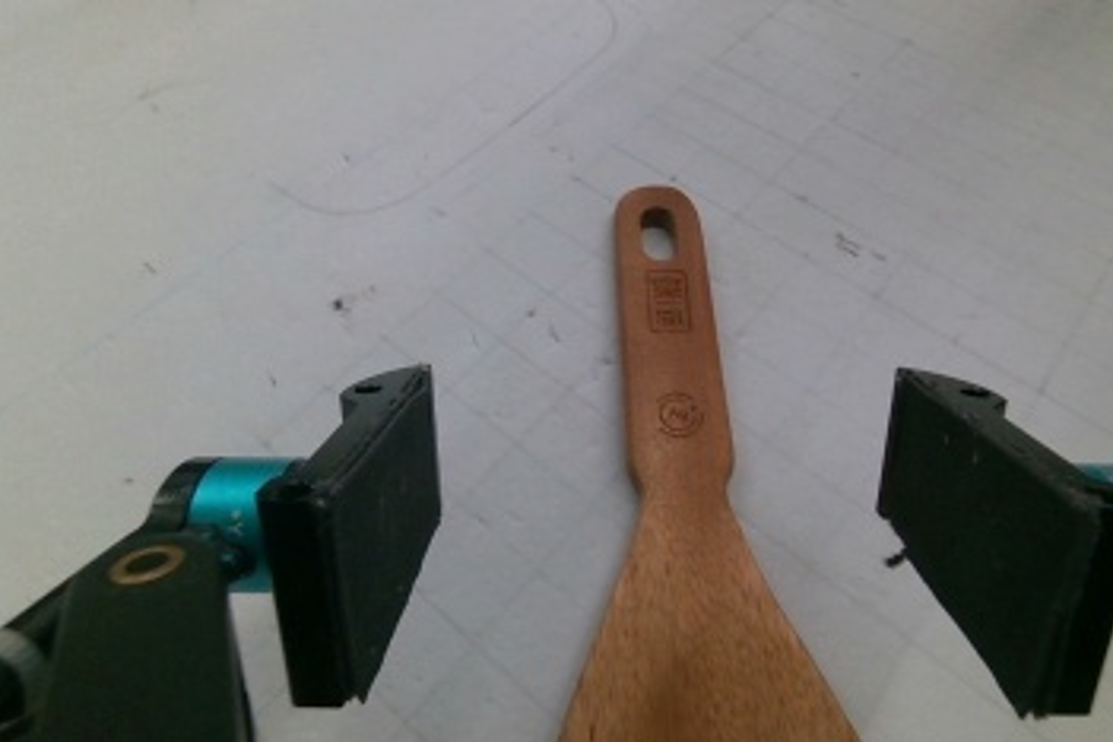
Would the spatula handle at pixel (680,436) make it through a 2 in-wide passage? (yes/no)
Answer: yes
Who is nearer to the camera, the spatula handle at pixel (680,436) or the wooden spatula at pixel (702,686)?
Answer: the wooden spatula
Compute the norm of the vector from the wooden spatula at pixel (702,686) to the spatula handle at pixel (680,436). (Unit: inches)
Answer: about 2.1 in
